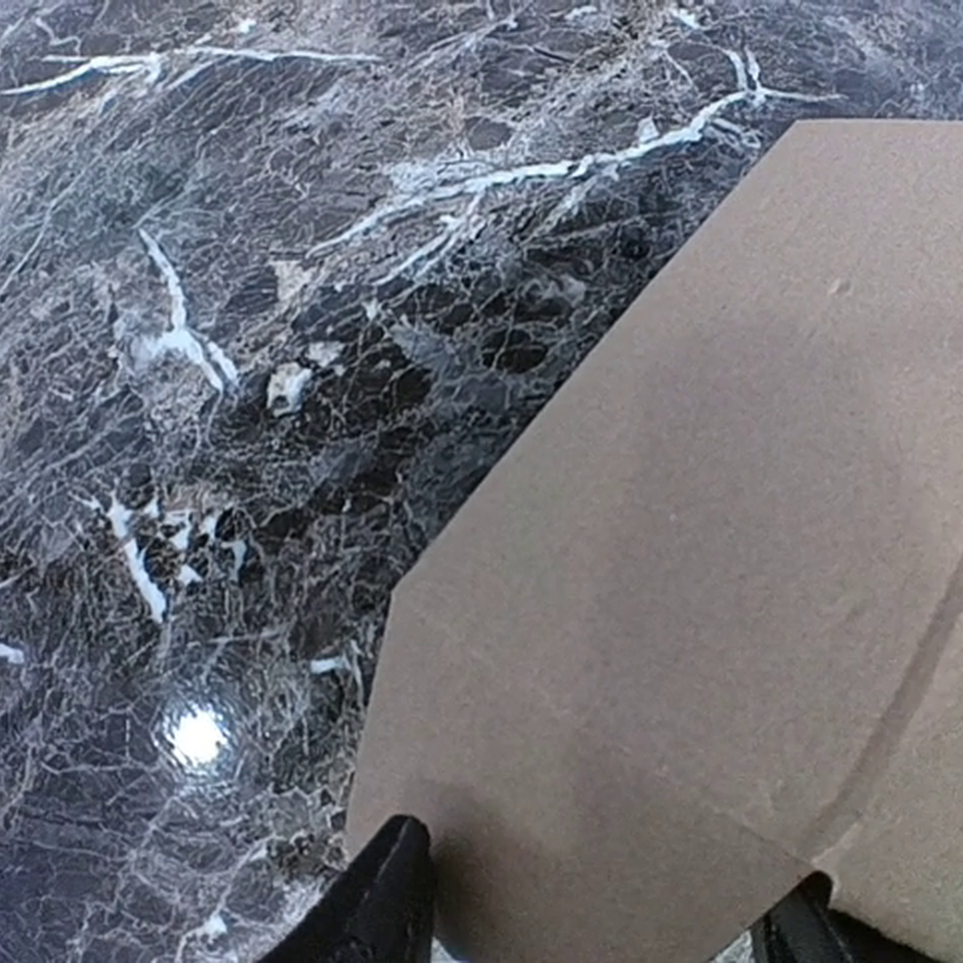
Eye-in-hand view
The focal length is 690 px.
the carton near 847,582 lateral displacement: right 35 millimeters
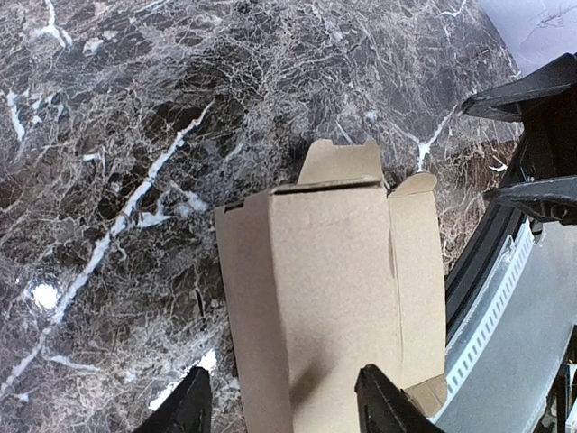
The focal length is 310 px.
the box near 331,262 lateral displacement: right 15 millimeters
